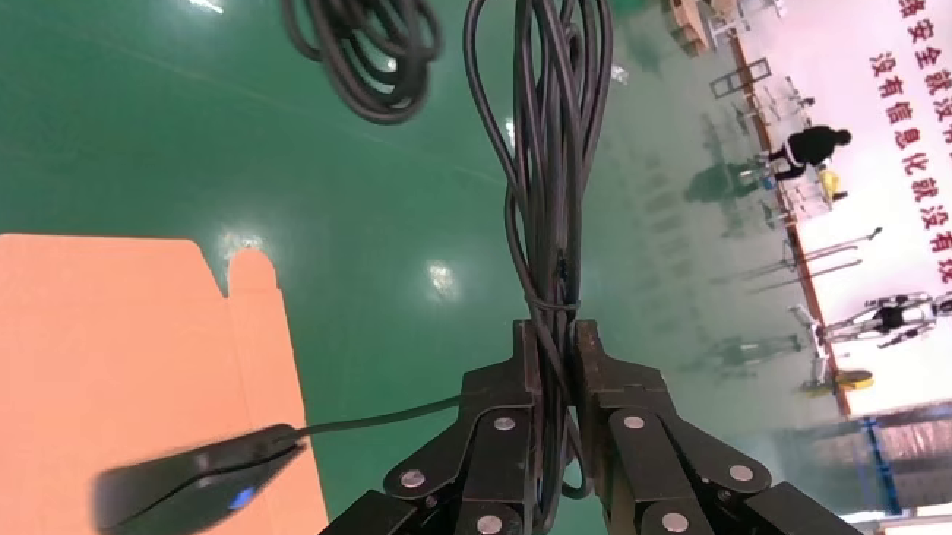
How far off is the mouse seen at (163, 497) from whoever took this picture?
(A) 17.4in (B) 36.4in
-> (A)
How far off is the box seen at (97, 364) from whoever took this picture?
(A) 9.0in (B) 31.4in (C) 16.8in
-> (C)
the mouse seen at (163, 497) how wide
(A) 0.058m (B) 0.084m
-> (A)
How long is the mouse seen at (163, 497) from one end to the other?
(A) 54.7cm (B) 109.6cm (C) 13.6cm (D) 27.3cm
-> (C)
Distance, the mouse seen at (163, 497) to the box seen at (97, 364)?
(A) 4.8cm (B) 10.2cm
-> (B)
